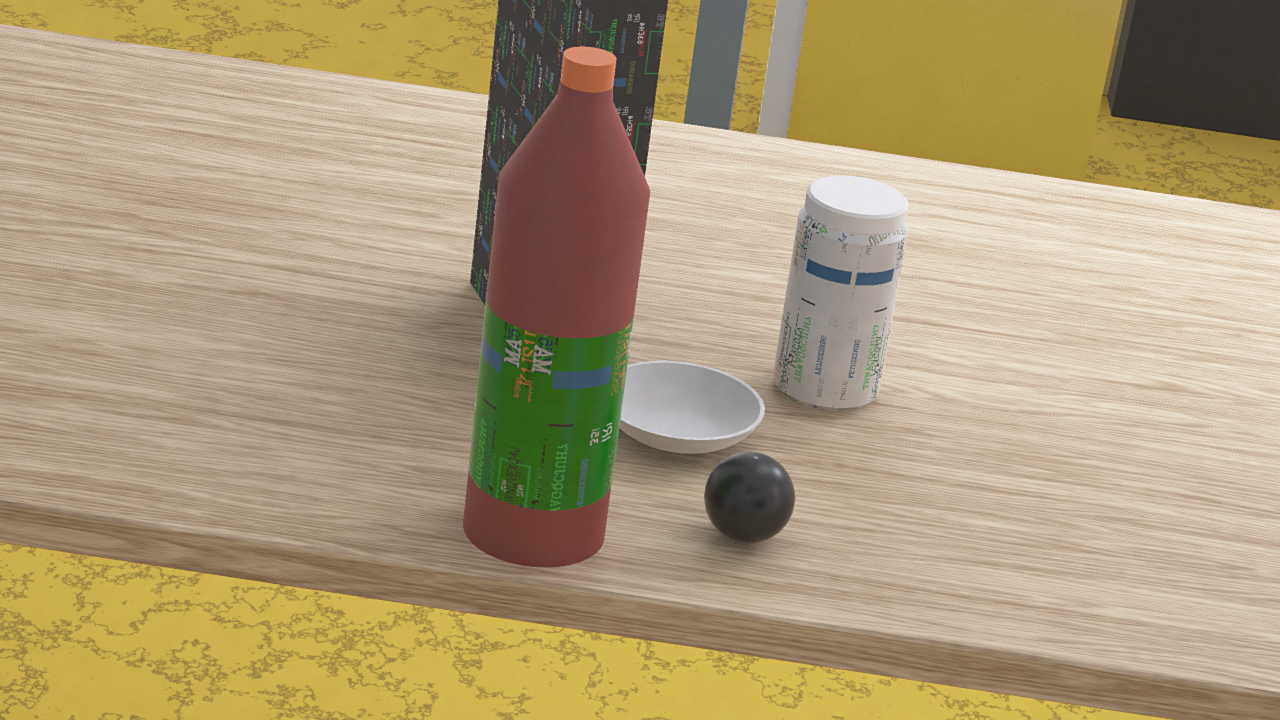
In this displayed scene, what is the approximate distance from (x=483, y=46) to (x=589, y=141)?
10.390 ft

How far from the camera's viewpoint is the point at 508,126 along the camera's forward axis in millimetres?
1797

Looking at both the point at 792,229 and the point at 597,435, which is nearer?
the point at 597,435

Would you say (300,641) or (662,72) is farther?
(662,72)

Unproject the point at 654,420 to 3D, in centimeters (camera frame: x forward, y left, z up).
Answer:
(173.6, -1.0, -4.1)

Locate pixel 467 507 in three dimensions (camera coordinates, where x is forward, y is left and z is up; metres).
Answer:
(1.575, 0.105, -0.090)

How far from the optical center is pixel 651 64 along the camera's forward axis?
1.652 meters

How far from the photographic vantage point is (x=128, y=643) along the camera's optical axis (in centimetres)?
278.9

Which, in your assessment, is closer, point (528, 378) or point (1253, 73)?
point (528, 378)

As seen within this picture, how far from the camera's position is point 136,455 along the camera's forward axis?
1.619 m

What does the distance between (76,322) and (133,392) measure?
107mm

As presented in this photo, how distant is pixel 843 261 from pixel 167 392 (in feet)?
1.496

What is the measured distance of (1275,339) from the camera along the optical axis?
1.986 meters

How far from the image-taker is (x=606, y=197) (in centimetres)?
145.9

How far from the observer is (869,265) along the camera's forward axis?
173.3 cm

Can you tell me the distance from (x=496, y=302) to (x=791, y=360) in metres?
0.337

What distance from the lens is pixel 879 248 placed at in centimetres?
173.0

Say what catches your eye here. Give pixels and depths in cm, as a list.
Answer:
- jar (841, 293): 174.1 cm
- bowl (687, 407): 175.7 cm
